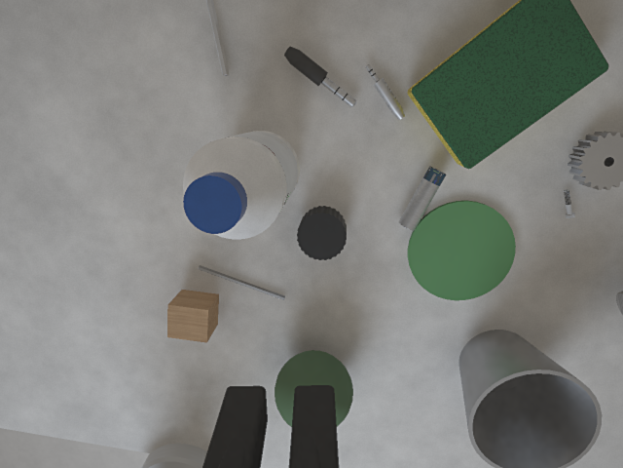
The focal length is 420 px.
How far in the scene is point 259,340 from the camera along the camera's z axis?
1.255 ft

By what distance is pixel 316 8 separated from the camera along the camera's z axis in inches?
11.87

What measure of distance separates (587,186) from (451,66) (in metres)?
0.147

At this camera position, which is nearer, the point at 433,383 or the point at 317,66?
the point at 317,66

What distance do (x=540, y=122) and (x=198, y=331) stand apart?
1.034ft

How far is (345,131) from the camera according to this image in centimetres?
32.4

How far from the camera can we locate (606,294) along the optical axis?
0.346 meters

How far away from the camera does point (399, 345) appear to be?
0.373m

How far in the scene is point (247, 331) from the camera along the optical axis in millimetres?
381

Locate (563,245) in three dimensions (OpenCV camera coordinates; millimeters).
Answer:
(203, 9, 337)

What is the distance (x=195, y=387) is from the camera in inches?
15.85

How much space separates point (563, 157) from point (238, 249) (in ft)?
0.875

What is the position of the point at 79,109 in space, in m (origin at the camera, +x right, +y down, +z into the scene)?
(-0.186, -0.100, 0.335)

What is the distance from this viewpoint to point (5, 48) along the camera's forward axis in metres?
0.326

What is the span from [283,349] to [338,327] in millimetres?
55

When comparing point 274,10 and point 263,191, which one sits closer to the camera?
point 263,191

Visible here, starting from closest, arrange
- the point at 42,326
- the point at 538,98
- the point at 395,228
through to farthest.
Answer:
the point at 538,98 < the point at 395,228 < the point at 42,326
